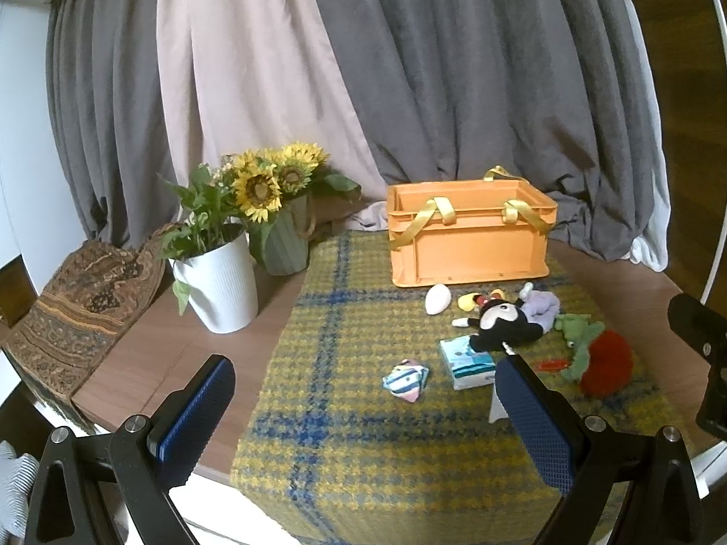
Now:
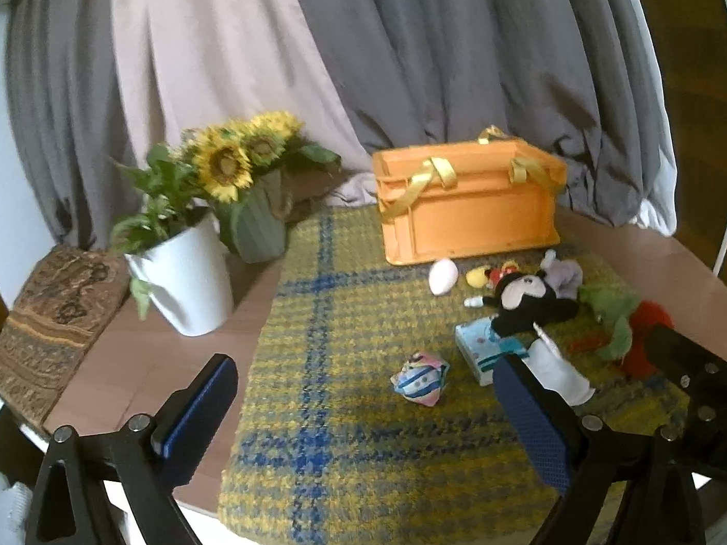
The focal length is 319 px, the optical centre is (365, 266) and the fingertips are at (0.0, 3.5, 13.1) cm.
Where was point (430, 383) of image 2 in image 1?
[411, 382]
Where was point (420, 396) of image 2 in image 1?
[402, 392]
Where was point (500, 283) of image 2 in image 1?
[483, 308]
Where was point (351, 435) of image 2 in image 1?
[346, 419]
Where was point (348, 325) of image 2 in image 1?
[354, 334]
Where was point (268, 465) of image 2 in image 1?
[277, 437]
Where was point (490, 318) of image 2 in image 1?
[469, 336]
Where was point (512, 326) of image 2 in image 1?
[486, 344]
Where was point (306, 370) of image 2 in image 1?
[315, 367]
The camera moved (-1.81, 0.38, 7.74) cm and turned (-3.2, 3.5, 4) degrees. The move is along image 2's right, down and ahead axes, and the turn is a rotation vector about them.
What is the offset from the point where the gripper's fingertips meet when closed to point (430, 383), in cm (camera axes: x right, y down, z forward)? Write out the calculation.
Match in image 1: (411, 382)
Lens distortion: small
Without the rotation = (411, 382) rotated by (3.2, -3.5, -4) degrees = (398, 359)
Parallax in x = 398 - 430 = -32 px
Pixels from centre = 398 - 365 = 33 px
Depth = (focal length * move right - pixels from centre * move ahead) / parallax = (319 * (-1.81) - 33 * 7.74) / (-32) = (-577.39 - 255.42) / (-32) = -832.81 / (-32) = 26.0 cm
Right of the camera ~ 5.6 cm
Down from the camera ~ 10.2 cm
Offset = (right, down, depth) - fingertips = (5.6, 10.2, 26.0) - (0.0, 3.5, 13.1) = (5.6, 6.7, 12.9) cm
Is that point where the fingertips would close? no
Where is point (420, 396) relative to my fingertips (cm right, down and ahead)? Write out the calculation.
Match in image 1: (402, 392)
Lens distortion: small
Without the rotation = (402, 392) rotated by (3.2, -3.5, -4) degrees = (390, 369)
Parallax in x = 390 - 420 = -30 px
Pixels from centre = 390 - 365 = 25 px
Depth = (focal length * move right - pixels from centre * move ahead) / parallax = (319 * (-1.81) - 25 * 7.74) / (-30) = (-577.39 - 193.5) / (-30) = -770.89 / (-30) = 25.7 cm
Right of the camera ~ 4.8 cm
Down from the camera ~ 11.3 cm
Offset = (right, down, depth) - fingertips = (4.8, 11.3, 25.7) - (0.0, 3.5, 13.1) = (4.8, 7.8, 12.6) cm
Is that point where the fingertips would close? no
